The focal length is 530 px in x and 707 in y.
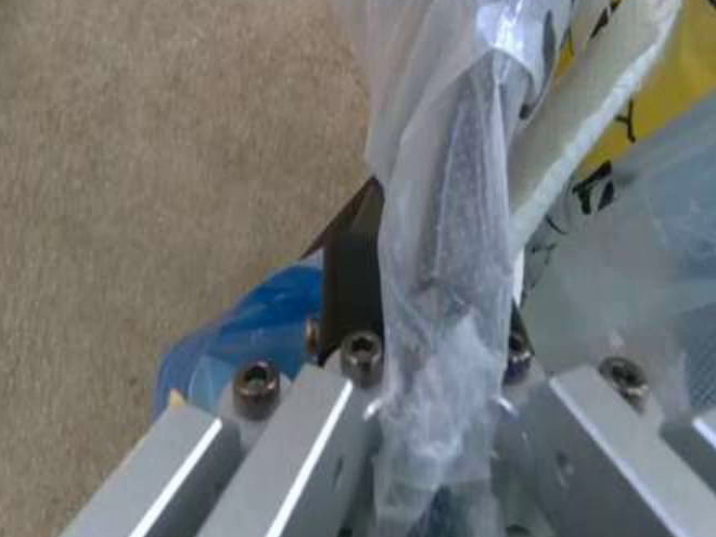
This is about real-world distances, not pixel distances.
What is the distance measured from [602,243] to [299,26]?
35.7 centimetres

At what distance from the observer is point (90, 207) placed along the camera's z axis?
39.5 centimetres

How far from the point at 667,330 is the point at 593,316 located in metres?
0.031

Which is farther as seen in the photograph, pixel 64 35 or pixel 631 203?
pixel 64 35

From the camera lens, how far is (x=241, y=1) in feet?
1.577

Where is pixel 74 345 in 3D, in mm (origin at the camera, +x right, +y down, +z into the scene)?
(-202, 41, 378)

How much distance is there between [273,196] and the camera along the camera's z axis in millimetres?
468

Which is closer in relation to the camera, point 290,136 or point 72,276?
point 72,276

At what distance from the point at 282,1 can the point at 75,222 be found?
244 millimetres

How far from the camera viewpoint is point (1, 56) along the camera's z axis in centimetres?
37.9

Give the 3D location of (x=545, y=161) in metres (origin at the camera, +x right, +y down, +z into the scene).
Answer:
(0.047, -0.020, 0.133)

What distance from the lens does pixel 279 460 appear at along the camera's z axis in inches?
3.00

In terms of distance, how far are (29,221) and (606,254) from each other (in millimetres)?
372

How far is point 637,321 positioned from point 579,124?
0.144 meters

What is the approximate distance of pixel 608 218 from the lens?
0.229 m

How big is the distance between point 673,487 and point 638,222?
0.583 feet

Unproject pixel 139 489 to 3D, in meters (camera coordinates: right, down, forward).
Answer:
(-0.030, 0.023, 0.074)

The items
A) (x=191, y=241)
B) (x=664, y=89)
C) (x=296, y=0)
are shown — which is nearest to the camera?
(x=664, y=89)

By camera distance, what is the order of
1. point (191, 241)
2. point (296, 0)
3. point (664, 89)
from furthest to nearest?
point (296, 0) → point (191, 241) → point (664, 89)

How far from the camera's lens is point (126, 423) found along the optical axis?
0.387 meters

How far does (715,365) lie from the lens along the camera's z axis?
8.97 inches

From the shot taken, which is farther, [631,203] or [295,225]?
[295,225]

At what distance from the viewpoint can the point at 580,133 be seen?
0.432ft
